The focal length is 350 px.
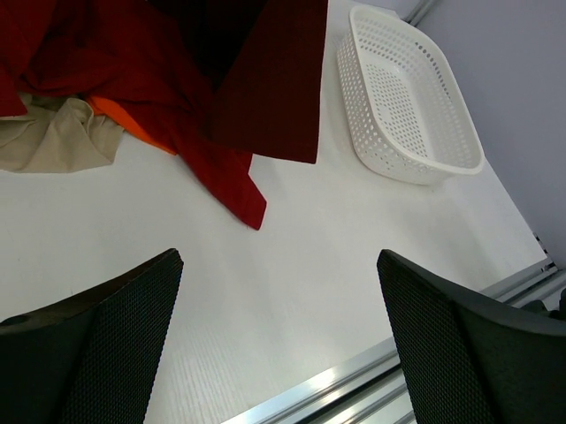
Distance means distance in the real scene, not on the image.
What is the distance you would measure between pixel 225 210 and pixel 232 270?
7.6 cm

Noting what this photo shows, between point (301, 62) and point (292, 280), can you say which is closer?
point (301, 62)

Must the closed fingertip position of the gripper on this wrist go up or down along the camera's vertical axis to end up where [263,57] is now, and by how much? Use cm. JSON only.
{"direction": "up", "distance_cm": 14.8}

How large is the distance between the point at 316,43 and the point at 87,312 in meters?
0.242

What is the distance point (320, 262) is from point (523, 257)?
47.1 cm

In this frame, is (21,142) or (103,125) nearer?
(21,142)

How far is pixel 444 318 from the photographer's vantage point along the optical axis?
89 mm

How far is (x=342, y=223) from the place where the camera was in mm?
494

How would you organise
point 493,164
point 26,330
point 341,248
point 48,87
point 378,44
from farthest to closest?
point 493,164 > point 378,44 > point 341,248 > point 48,87 > point 26,330

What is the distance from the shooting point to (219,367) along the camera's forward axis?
341 millimetres

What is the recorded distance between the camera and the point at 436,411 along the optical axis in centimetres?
9.4

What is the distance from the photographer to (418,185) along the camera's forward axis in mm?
613

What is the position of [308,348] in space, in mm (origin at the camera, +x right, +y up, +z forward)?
(27, -151, 390)

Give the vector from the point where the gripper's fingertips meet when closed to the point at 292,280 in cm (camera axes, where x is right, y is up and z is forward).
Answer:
(1.2, -6.0, 27.0)

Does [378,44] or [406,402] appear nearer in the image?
[406,402]

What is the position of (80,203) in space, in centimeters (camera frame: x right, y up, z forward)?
(-20.9, 1.2, 35.1)

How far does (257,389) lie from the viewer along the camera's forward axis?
347 millimetres

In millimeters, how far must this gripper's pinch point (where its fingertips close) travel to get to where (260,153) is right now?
212

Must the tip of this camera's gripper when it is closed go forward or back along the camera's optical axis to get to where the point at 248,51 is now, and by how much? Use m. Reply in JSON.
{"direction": "forward", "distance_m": 0.135}

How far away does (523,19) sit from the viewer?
735mm

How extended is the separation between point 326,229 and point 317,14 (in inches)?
11.32

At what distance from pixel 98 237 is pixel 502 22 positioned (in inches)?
36.21

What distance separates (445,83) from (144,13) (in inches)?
21.87

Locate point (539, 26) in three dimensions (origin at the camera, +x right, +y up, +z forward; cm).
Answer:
(53.2, 39.4, 71.4)

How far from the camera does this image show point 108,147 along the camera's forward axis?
0.384 meters

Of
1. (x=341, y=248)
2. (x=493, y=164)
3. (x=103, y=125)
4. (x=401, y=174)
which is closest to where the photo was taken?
(x=103, y=125)

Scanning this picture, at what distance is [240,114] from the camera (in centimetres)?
32.5
